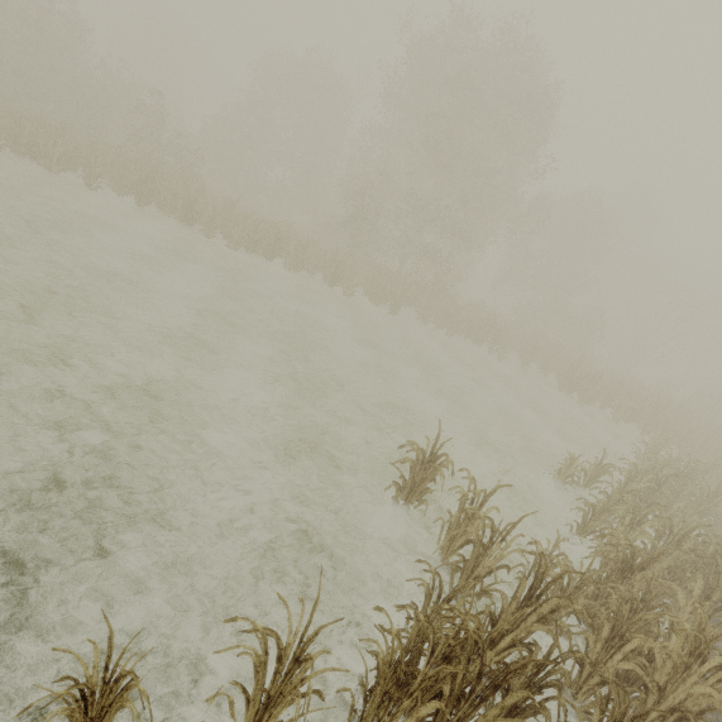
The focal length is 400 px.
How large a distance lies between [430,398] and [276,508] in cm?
731

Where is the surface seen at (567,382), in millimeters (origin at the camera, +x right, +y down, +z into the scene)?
(10374, 1102, 19831)

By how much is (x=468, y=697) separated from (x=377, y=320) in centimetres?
1583

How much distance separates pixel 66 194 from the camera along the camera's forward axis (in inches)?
630

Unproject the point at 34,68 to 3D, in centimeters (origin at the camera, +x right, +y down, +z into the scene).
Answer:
(-1817, -1629, 2399)

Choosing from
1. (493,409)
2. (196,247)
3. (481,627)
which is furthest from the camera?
(196,247)

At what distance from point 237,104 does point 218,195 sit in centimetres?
974

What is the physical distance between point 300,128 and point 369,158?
33.8ft

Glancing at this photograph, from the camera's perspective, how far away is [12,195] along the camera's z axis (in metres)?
13.6

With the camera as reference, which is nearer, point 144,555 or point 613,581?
point 144,555

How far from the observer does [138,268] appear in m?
12.2

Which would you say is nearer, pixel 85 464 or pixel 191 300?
pixel 85 464

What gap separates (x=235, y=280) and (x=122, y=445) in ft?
34.1

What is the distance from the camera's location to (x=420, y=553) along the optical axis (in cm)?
592

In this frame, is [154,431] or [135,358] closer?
[154,431]

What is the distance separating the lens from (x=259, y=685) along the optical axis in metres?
2.75

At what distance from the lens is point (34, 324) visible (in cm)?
748

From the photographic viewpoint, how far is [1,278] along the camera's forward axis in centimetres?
849

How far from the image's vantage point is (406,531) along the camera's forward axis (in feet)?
20.5

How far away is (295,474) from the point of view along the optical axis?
254 inches

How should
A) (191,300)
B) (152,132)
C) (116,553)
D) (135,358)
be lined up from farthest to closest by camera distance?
1. (152,132)
2. (191,300)
3. (135,358)
4. (116,553)
